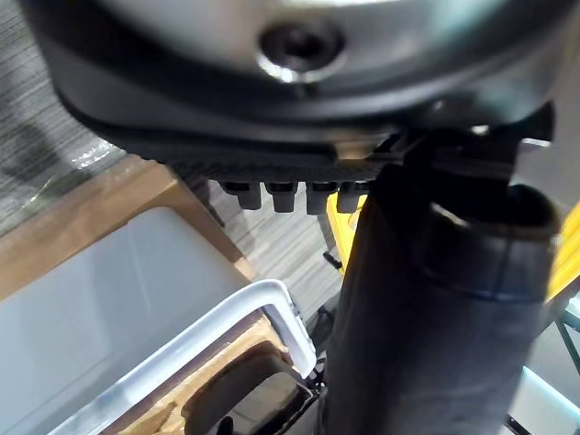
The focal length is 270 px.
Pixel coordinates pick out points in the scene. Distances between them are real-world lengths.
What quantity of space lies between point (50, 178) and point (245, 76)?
722mm

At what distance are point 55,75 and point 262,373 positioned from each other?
0.339m

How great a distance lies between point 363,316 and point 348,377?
1.9cm

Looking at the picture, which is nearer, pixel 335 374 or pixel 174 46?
pixel 174 46

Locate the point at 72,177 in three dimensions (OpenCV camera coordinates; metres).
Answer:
(-0.452, -0.082, 0.593)

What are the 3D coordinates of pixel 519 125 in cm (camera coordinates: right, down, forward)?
(4.1, -1.6, 4.8)

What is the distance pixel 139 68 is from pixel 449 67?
4.6cm

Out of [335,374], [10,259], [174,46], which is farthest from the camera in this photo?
[10,259]

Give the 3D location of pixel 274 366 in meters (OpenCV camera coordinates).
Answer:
(-0.018, 0.181, 0.325)

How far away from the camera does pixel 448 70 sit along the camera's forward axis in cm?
4.1

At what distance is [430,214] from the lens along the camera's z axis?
0.153 feet

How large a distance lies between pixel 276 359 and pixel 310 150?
342 millimetres

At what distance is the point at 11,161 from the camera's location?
52.6 centimetres

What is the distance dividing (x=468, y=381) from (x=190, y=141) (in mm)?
70

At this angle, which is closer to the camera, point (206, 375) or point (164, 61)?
point (164, 61)

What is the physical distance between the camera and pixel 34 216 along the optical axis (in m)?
0.584

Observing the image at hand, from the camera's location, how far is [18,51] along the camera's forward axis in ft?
1.492

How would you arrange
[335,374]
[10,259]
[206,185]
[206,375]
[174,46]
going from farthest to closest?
[206,185], [10,259], [206,375], [335,374], [174,46]

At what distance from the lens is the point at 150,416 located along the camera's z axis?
0.291 metres

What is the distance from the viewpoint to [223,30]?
4.0 cm

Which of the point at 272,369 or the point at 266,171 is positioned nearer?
the point at 266,171

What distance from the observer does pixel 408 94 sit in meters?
0.044

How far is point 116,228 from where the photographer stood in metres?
0.495
